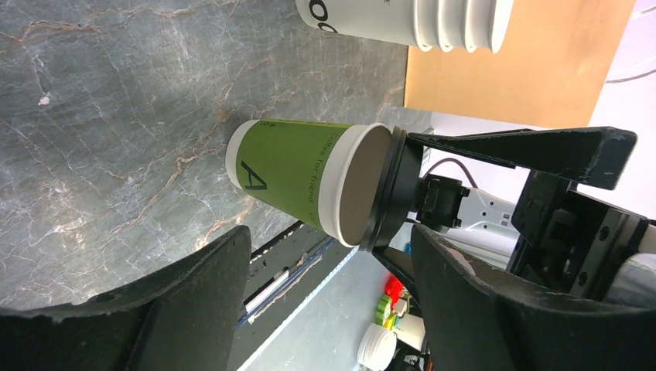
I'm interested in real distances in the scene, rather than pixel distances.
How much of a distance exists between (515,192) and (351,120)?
552mm

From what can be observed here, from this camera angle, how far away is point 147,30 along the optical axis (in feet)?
0.608

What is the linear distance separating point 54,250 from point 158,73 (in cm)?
11.1

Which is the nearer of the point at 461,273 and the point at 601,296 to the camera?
the point at 461,273

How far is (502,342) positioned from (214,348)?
80mm

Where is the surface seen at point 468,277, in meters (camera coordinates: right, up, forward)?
(0.034, -0.023, 0.085)

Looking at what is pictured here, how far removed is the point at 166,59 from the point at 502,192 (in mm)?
800

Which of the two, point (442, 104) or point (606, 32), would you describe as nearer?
point (606, 32)

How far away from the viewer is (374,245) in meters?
0.214

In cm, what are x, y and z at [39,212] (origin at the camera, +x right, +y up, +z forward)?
(-14.5, -1.3, 16.3)

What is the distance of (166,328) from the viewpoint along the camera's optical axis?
0.236ft

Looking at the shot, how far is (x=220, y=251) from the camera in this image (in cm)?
10.6

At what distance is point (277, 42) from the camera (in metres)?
0.278

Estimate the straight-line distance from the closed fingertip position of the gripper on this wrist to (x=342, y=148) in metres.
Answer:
0.069

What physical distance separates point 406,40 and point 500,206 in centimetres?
32.4

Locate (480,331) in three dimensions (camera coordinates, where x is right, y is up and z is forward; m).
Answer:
(0.034, -0.034, 0.077)

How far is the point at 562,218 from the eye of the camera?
6.57 inches

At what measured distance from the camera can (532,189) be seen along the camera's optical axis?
19.8 centimetres

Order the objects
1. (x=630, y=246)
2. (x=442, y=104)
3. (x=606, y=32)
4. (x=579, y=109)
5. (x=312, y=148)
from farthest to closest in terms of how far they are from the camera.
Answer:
(x=442, y=104) > (x=579, y=109) > (x=606, y=32) > (x=312, y=148) > (x=630, y=246)

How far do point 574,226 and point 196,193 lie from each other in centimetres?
23.5

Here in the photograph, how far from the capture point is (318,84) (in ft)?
1.133

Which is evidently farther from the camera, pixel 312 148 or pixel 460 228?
pixel 460 228

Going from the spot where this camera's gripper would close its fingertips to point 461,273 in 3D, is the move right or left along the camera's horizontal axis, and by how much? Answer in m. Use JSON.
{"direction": "right", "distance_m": 0.035}

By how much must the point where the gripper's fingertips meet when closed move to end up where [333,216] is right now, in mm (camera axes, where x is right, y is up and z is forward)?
(2, 0, 58)

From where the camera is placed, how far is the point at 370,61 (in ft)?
1.427

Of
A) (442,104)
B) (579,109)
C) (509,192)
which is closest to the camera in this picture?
(579,109)

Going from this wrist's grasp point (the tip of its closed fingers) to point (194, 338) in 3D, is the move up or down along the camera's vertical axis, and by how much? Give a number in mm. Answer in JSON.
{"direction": "down", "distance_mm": 21}
